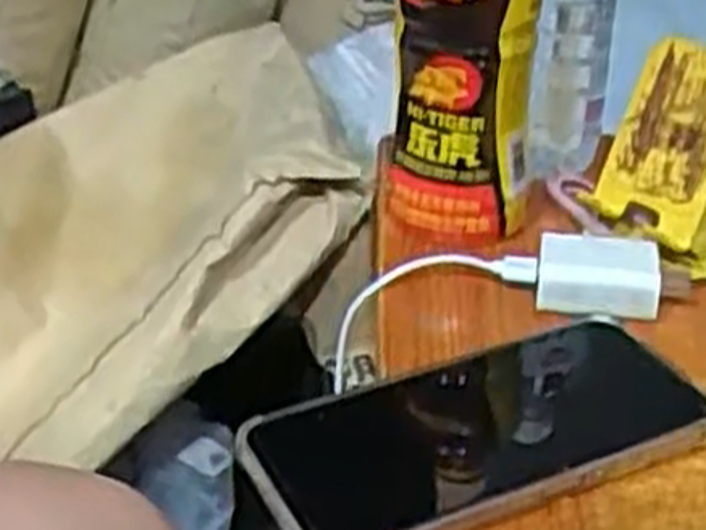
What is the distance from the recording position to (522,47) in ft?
1.74

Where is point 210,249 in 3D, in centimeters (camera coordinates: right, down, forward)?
(-8.0, -0.9, 69.0)

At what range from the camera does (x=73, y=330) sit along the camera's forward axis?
79.9 centimetres

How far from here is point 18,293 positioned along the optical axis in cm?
80.5

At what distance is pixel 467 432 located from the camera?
64.0 cm

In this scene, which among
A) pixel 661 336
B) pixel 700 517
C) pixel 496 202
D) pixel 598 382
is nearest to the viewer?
pixel 700 517

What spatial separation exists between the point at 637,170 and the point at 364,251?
261 millimetres

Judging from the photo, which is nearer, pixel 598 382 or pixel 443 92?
pixel 443 92

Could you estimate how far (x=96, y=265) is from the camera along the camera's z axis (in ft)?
2.66

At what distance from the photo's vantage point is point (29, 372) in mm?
792

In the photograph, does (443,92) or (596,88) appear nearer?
(443,92)

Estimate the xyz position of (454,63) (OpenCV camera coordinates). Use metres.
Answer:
(0.045, -0.088, 0.527)

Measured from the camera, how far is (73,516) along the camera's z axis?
362 millimetres

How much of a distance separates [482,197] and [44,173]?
0.39m

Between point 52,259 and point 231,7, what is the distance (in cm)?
66.6

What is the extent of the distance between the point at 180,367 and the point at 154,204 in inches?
6.38

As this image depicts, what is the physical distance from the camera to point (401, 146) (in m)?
0.58

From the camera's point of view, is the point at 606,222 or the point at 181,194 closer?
the point at 606,222

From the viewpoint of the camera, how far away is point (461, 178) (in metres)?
0.56

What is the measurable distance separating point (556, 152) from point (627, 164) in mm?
95

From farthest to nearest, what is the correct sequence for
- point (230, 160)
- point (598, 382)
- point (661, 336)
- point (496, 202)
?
1. point (230, 160)
2. point (598, 382)
3. point (496, 202)
4. point (661, 336)

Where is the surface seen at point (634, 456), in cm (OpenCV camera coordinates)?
(10.0, 6.8, 43.0)

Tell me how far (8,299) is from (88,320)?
0.05 meters
